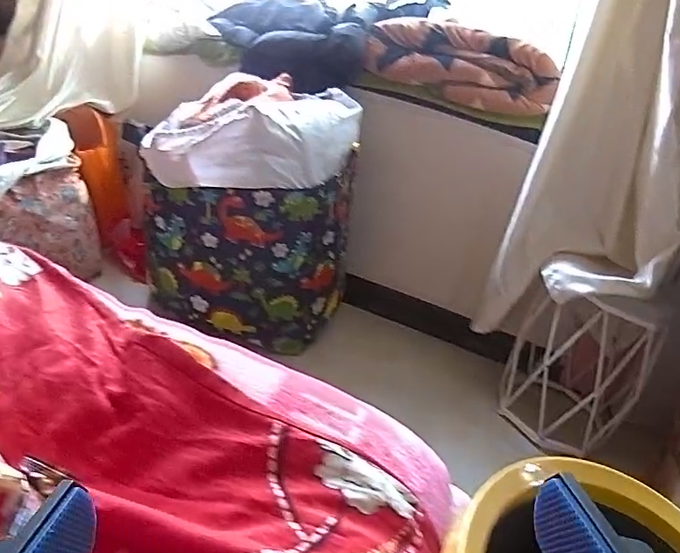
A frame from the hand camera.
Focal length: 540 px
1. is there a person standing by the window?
No, nobody's there.
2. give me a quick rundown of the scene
It's a sunlit room with a red floral cover in the foreground and a dinosaur-print fabric hamper on the pale floor behind it. Folded bedding sits on the window ledge between light curtains. A white wire-frame stand and a yellow-rimmed container are on the right.
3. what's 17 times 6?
17 times 6 is 102.
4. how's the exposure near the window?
It's very bright there, with the light from outside washed out to white.
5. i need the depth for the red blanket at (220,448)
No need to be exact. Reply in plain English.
Maybe 31cm.
